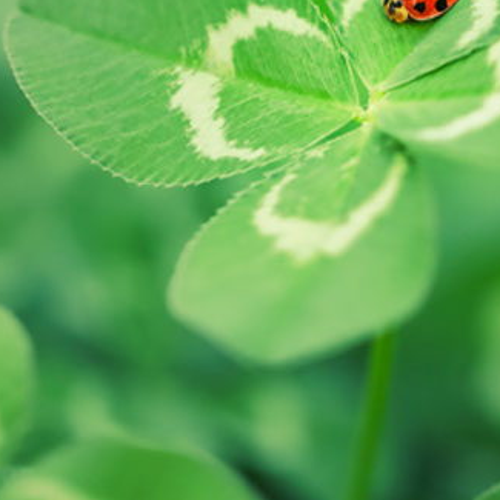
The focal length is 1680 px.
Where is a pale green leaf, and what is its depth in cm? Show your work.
Position in the image: (179, 57)
Edge pixels: (6, 30), (354, 85)
Apparent span = √((354 − 6)² + (85 − 30)²) = 352 px
True span ≈ 2.4 cm
Depth = focal length × true span / apparent span = 1680 × 2.4 / 352 = 11.5 cm
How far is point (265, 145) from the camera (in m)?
0.115
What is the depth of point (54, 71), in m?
0.113
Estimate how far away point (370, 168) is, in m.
0.110
